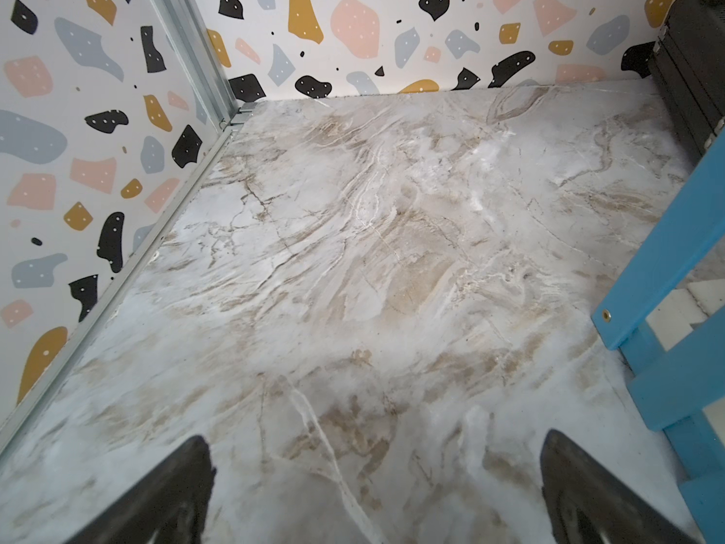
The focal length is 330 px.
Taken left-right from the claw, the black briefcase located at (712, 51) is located 25cm right.
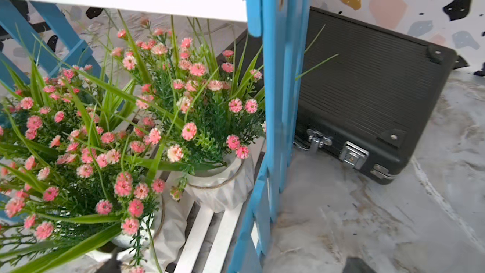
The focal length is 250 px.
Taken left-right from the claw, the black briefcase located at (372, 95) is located 18cm right.
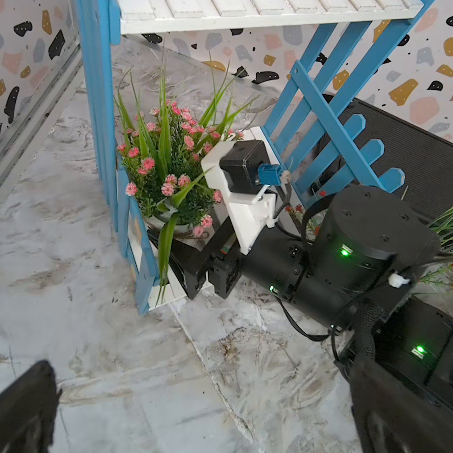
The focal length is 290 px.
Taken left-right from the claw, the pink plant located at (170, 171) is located 3cm left.
